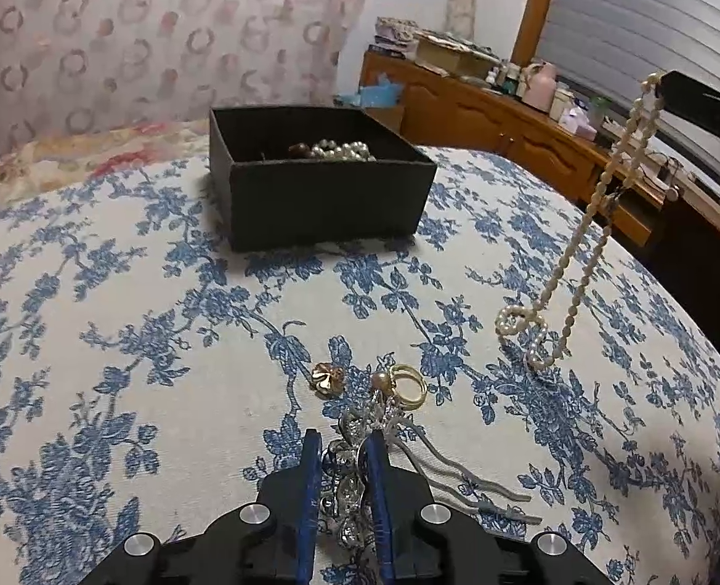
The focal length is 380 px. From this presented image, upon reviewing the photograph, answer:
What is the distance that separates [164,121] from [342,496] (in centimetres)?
211.5

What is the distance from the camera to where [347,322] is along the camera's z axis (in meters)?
0.19

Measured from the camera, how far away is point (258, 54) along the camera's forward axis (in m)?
1.69

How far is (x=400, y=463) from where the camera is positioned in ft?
0.45

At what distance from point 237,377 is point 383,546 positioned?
0.349 feet

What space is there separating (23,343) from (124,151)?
109.0 cm

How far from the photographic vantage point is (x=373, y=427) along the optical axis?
5.03 inches

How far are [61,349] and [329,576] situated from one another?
159mm

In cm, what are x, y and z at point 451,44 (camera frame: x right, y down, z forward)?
(42.8, -118.1, 146.4)

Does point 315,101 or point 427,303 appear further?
point 315,101

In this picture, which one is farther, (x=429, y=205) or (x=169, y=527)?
(x=429, y=205)

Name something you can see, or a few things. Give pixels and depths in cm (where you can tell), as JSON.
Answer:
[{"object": "strand", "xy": [586, 230]}, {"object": "gold ring", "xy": [408, 384]}, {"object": "floral cloth", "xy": [100, 359], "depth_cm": 14.3}, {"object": "black box", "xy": [321, 199], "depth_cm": 21.4}]

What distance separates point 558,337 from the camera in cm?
21.9

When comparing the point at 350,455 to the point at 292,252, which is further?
the point at 292,252

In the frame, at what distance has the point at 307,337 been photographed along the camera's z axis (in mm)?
178

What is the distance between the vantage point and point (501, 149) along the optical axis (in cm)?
143.5

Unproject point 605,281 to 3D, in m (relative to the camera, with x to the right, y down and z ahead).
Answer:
(0.224, -0.018, 0.296)

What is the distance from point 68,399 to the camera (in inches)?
4.89
